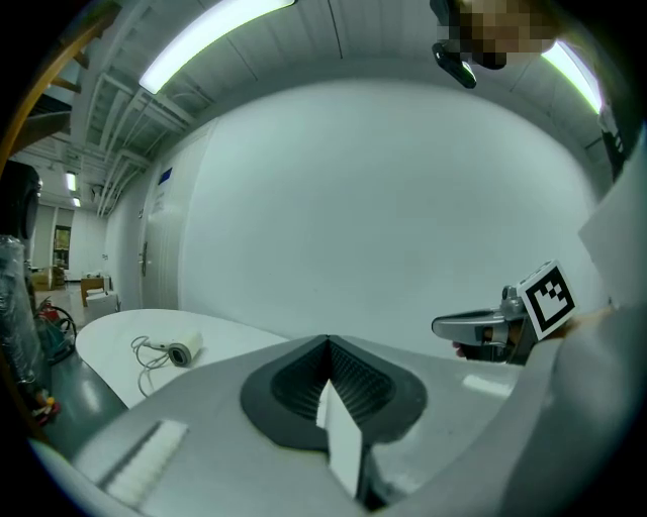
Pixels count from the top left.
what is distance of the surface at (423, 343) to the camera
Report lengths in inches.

Looks like 17.6 inches.

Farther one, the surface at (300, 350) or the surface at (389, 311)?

The surface at (389, 311) is farther.

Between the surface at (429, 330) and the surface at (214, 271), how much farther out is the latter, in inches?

Depth difference is 8.2 inches.

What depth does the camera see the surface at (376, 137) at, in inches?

Its depth is about 20.3 inches.

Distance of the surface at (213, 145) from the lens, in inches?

Roughly 28.5 inches.

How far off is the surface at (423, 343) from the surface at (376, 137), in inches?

I'd say 32.2 inches.

